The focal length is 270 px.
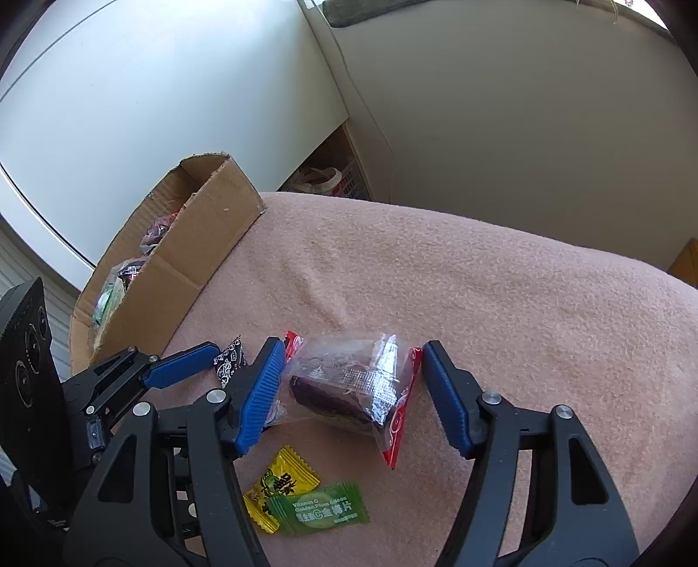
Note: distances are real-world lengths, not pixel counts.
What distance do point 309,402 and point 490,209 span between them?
0.64 m

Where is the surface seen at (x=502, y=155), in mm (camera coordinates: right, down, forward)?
(314, -250, 454)

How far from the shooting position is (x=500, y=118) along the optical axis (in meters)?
0.39

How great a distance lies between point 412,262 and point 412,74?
1.549 feet

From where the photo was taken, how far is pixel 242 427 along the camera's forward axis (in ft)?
0.20

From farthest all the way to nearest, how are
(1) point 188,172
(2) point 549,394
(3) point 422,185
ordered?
(3) point 422,185, (1) point 188,172, (2) point 549,394

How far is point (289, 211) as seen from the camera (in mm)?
217

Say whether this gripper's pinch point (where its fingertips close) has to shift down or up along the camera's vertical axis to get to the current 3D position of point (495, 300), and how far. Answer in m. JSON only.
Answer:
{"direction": "up", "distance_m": 0.024}

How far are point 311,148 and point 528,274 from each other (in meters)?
0.54

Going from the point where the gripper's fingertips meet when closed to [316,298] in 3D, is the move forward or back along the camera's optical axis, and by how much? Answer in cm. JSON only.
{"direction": "forward", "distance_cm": 3.1}

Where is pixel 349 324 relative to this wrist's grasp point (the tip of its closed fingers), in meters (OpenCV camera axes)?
(-0.002, -0.010, 0.014)

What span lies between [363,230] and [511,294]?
10.3 cm

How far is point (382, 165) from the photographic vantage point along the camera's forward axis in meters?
0.67

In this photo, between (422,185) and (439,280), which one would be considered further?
(422,185)

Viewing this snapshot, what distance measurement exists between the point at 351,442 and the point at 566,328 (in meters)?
0.12

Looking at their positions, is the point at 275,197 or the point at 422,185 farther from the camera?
the point at 422,185

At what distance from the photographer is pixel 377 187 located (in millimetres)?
766

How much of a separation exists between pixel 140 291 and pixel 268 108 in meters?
0.42

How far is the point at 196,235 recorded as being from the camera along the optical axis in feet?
0.60

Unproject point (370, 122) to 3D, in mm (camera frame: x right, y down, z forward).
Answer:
(47, -369, 573)

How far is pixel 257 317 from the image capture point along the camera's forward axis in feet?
0.55

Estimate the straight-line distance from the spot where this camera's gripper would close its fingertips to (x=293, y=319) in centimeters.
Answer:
4.7

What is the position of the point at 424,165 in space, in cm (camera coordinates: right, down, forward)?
(17.7, -26.6, 59.5)

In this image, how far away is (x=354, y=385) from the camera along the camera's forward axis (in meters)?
0.10

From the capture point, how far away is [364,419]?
0.09 metres

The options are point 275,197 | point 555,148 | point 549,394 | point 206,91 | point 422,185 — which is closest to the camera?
point 549,394

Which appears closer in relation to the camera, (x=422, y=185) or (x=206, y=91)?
(x=206, y=91)
